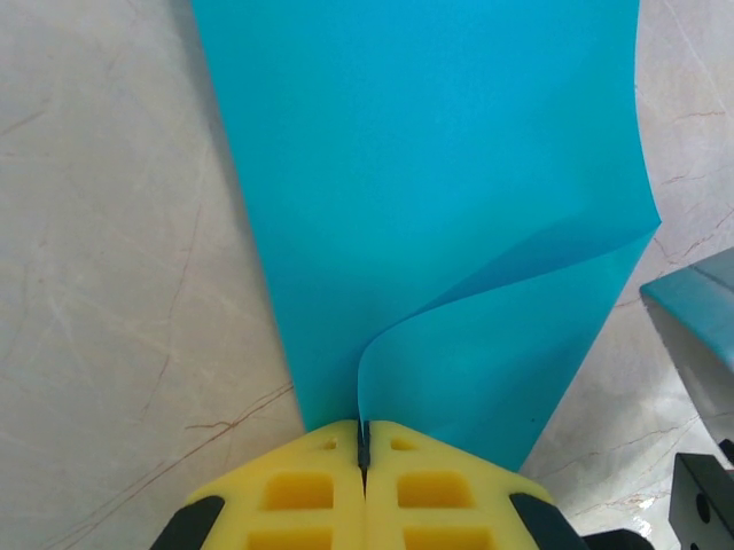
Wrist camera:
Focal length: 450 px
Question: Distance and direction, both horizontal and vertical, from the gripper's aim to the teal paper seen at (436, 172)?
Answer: right 1 in; up 2 in

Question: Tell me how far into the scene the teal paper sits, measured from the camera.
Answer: roughly 3 in

